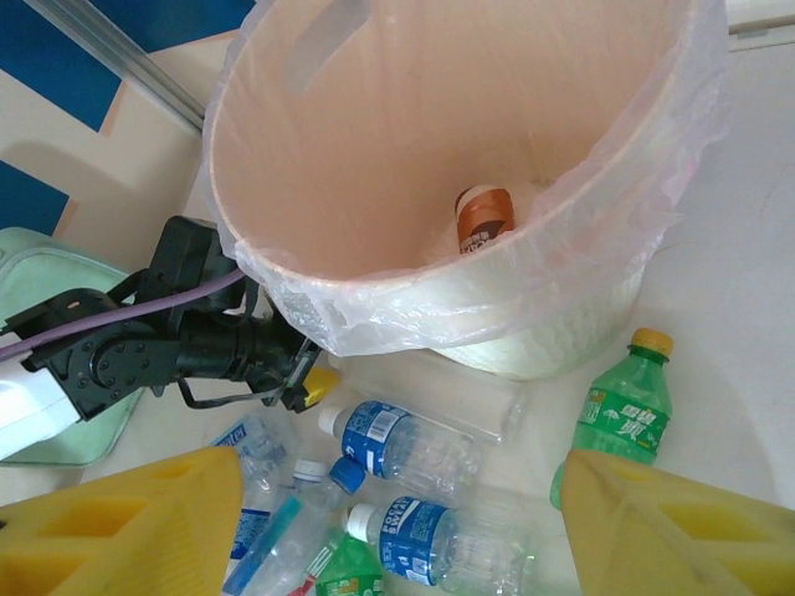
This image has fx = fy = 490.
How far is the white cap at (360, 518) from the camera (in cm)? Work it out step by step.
Actual span: about 2.9 cm
Edges: (355, 537), (364, 504)
Apparent span = sqrt((364 - 355)^2 + (537 - 504)^2) = 34 px
Distance = focal length * actual span / apparent span = 490 * 2.9 / 34 = 41.8 cm
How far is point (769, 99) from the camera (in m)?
0.45
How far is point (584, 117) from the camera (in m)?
0.39
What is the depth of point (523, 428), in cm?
44.5
